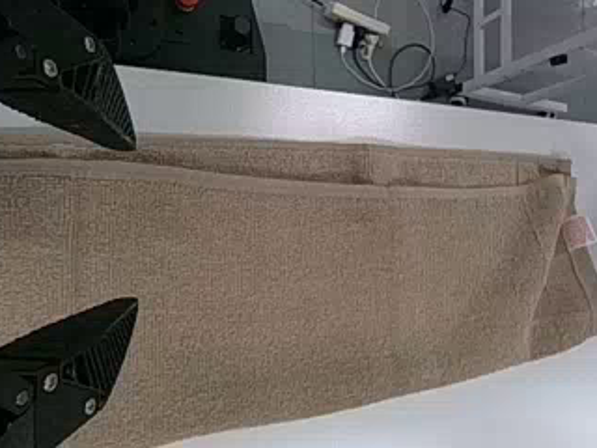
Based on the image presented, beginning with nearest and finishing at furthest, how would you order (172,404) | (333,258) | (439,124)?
(172,404), (333,258), (439,124)

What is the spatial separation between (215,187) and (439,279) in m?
0.187

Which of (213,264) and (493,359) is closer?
(213,264)

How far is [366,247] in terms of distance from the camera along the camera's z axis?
11.58 inches

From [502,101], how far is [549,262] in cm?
115.1

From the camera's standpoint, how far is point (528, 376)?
35.8 centimetres

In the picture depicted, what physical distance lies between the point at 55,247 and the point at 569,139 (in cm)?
43.7

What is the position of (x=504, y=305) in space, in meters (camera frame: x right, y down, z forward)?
(0.173, 0.068, 0.345)

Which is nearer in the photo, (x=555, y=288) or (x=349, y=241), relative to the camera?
(x=349, y=241)

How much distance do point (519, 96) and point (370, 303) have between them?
1.337 meters

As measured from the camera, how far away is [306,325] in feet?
0.899

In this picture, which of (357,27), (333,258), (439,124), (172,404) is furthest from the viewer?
(357,27)

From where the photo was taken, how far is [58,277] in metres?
0.215

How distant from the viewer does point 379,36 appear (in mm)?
1269

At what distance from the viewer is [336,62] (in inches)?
47.66

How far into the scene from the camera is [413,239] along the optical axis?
311 mm

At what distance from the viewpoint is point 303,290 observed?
0.274 meters

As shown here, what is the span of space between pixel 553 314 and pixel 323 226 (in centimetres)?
23.3

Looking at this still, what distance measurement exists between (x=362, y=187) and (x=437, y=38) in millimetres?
1302

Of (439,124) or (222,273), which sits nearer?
(222,273)

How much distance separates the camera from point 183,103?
0.809 feet

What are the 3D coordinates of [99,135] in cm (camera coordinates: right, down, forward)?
(-8.3, -3.7, 16.7)

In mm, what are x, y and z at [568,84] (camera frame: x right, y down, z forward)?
(803, -415, 1220)
